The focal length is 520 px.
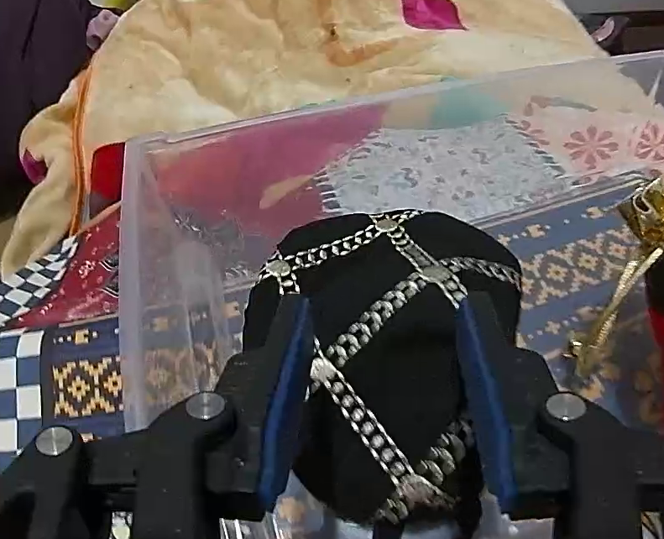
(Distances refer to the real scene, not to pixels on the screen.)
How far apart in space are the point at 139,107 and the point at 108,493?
0.551m

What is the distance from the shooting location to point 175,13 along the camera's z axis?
0.626 m

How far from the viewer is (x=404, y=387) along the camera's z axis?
0.492 ft

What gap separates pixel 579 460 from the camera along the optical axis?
6.7 centimetres

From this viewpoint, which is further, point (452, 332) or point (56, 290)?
point (56, 290)

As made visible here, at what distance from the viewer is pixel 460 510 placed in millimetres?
154

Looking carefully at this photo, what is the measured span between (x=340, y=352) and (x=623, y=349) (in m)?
0.122

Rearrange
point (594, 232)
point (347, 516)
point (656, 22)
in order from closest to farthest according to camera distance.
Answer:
point (347, 516)
point (594, 232)
point (656, 22)

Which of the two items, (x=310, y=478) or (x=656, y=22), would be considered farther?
(x=656, y=22)

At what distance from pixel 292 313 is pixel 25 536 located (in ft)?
0.241

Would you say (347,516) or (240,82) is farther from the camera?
(240,82)

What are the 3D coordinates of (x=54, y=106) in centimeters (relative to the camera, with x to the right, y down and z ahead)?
(-35.5, -18.7, 55.8)

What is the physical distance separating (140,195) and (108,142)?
0.418 metres

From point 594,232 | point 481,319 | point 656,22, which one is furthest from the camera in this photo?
point 656,22

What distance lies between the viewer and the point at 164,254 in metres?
0.173

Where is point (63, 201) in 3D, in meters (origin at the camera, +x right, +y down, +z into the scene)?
(-0.274, -0.057, 0.471)

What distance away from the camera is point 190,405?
0.278ft

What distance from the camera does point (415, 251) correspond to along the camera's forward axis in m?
0.185

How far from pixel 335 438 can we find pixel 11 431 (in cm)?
14.9

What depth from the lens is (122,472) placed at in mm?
76

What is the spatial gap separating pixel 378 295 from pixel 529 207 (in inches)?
4.65

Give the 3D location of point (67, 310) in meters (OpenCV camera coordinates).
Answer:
(-0.158, 0.030, 0.281)

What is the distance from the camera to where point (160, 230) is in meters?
0.175
